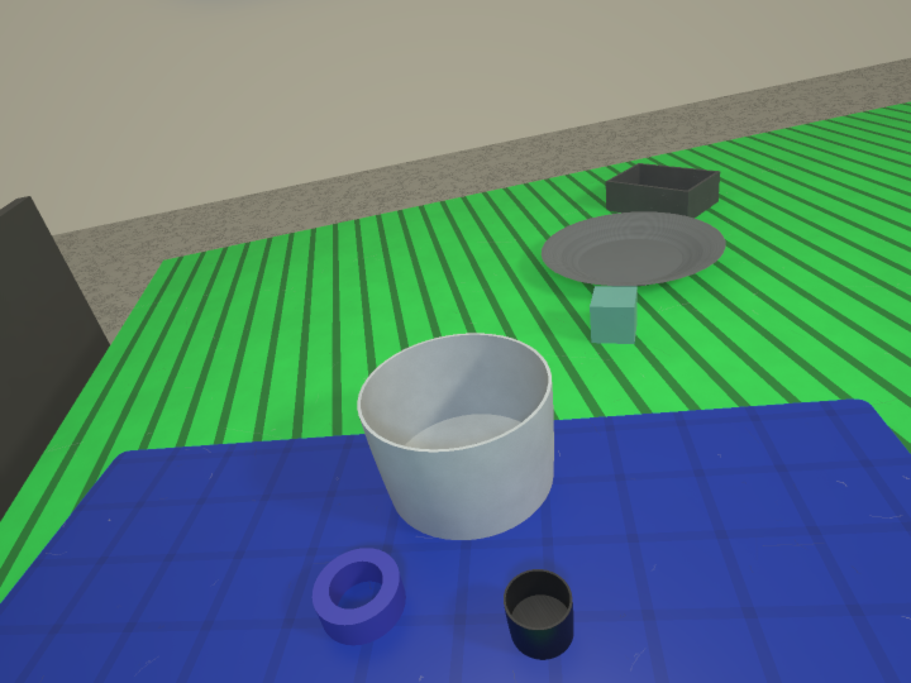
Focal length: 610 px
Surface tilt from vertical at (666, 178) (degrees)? 0
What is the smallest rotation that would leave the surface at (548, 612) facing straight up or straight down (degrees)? 0
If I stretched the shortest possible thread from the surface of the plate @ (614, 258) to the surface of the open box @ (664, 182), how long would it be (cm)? 2.6
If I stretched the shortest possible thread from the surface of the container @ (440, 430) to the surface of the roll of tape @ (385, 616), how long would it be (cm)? 3.2
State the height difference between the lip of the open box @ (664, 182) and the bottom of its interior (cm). 3.7
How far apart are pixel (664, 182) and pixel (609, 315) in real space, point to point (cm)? 38.2
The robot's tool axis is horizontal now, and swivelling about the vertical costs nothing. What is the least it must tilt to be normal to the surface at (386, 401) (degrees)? 3
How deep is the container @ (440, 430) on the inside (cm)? 7.2
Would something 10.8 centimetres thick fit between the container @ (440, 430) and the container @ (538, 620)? no
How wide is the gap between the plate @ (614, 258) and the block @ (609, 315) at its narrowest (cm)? 3.3
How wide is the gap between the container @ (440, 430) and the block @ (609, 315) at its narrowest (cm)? 13.1
